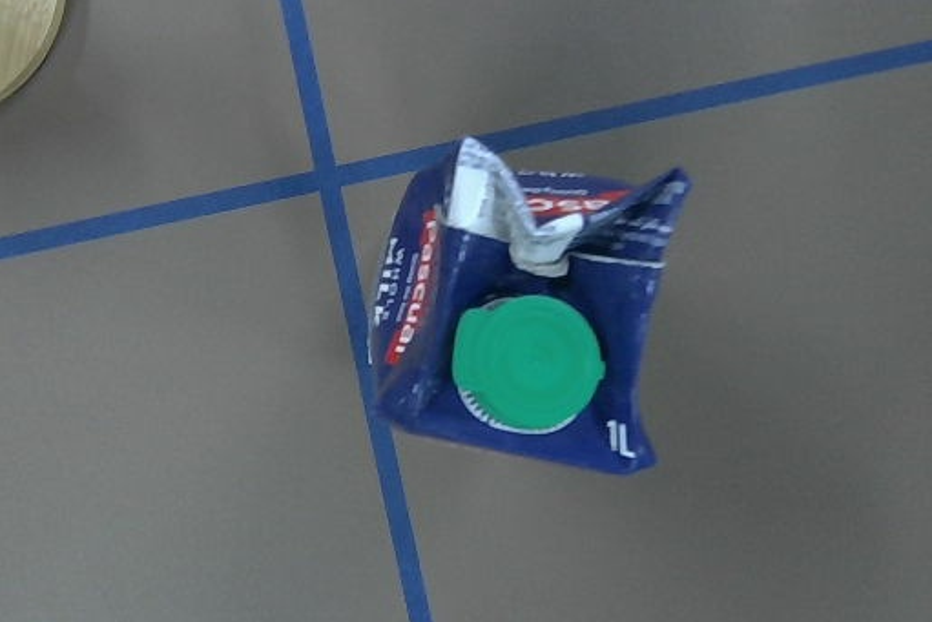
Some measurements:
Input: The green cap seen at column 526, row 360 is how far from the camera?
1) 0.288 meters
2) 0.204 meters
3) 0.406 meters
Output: 2) 0.204 meters
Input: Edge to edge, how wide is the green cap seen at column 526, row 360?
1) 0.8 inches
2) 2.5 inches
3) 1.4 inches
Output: 3) 1.4 inches
